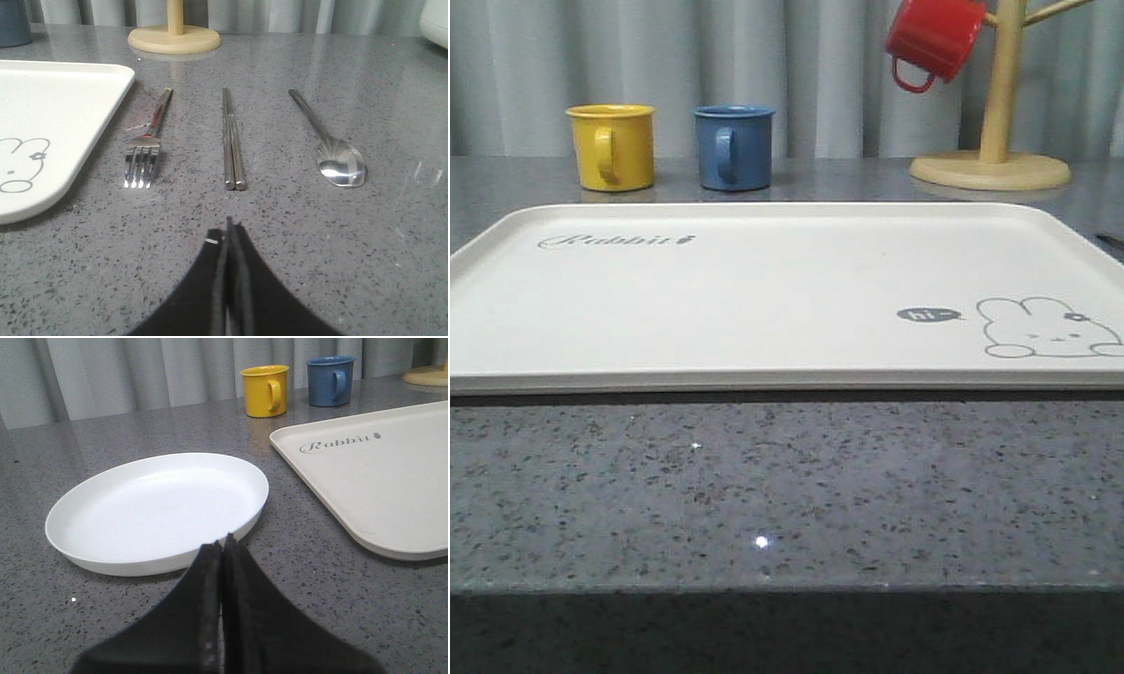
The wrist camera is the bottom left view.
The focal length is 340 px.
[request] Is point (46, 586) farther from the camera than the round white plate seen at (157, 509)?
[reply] no
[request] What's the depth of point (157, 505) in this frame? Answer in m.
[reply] 0.323
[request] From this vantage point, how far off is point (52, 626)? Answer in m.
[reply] 0.204
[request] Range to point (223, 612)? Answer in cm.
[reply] 10.8
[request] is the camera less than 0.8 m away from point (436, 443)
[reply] yes
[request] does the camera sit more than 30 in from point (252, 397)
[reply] no
